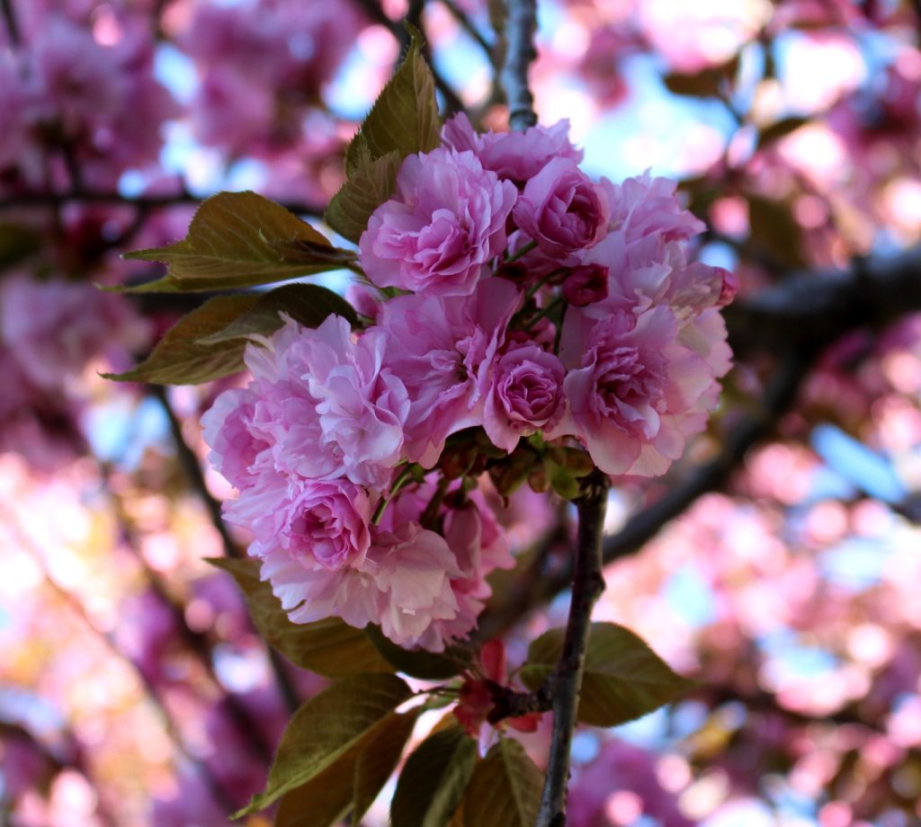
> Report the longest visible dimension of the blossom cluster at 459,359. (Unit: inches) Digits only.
6.5
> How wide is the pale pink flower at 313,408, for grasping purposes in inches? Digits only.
2.3
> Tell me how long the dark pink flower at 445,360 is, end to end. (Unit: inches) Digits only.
2.2
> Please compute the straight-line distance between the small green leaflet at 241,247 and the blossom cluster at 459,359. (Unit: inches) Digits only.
3.1
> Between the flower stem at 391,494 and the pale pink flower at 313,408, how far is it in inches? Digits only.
1.4
